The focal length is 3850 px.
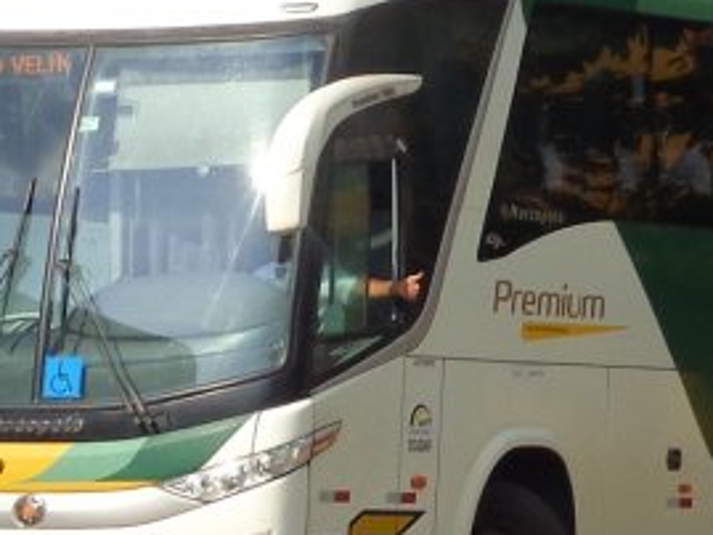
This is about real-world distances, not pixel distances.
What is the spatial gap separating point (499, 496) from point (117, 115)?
2.44 metres

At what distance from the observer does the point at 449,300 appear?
16.7 m

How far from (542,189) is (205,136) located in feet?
5.70

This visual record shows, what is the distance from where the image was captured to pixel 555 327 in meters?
17.3

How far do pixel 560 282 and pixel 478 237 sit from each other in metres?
0.69

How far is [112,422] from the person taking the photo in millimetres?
16055

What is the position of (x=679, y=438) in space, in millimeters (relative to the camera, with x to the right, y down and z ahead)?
(1530, 810, 18206)

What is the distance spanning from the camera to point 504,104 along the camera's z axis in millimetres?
17007

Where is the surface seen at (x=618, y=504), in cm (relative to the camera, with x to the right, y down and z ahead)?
(121, 110, 1782)

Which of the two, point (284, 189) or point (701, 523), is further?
point (701, 523)

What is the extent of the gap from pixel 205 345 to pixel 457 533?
1509 millimetres

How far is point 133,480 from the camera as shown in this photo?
16.0 meters

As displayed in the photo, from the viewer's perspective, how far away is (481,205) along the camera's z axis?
16.8 meters

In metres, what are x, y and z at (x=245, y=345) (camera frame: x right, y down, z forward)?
(-0.46, 0.32, 15.96)

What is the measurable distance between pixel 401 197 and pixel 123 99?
1.27 meters

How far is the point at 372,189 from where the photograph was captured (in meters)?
16.3

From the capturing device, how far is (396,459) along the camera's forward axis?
16.4 m

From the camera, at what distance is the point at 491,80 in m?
17.0

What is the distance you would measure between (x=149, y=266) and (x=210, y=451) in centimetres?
86
